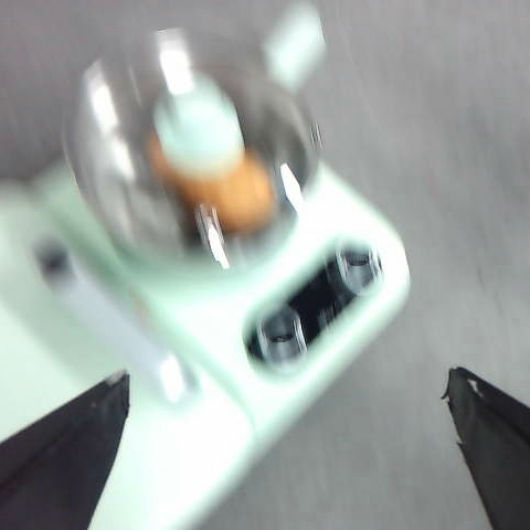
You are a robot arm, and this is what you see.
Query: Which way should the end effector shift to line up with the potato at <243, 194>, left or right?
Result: left
